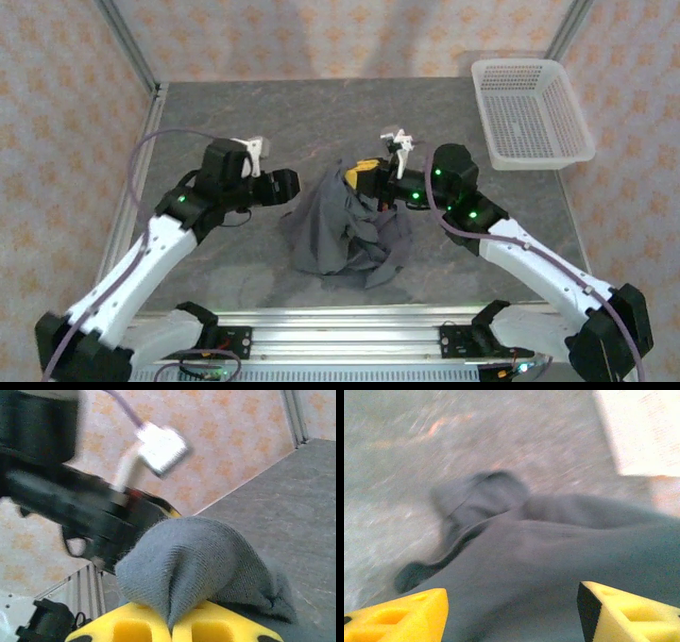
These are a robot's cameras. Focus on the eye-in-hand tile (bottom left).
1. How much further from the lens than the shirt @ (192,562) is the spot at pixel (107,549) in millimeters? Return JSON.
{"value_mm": 132}
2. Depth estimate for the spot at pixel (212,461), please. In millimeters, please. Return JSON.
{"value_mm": 763}
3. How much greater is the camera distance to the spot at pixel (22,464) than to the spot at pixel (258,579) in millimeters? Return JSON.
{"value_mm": 142}
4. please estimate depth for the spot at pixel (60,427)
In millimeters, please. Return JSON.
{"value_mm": 208}
